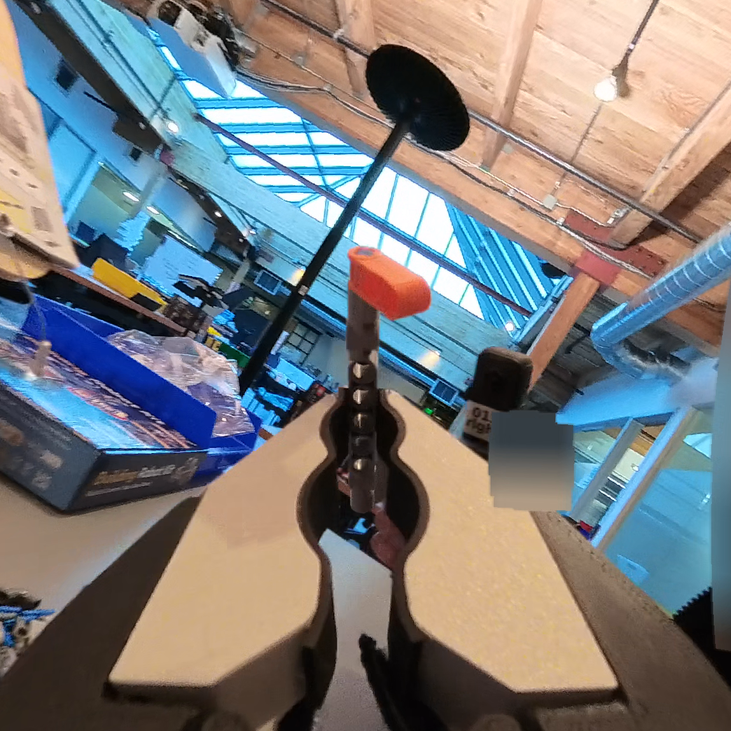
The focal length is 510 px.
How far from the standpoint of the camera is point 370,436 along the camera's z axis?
0.130m

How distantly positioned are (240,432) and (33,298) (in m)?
0.303

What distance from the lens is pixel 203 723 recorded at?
0.176 feet

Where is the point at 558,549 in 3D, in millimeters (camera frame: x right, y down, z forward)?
(31, 31, 79)

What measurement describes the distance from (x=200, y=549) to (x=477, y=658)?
0.046 meters

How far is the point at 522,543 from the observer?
0.081 metres

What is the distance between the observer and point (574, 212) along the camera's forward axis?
175.17 inches

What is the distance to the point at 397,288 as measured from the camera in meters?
0.112

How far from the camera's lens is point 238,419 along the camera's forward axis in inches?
30.25

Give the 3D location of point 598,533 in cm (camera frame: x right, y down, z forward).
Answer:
(196.3, 145.4, 412.1)

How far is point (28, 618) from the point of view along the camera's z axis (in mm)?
254

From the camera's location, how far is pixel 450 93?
1.736 m

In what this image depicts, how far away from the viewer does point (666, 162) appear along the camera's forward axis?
354.8 cm

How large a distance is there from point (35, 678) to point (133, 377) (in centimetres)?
62.1

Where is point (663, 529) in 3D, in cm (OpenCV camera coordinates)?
(242.1, 137.3, 398.3)
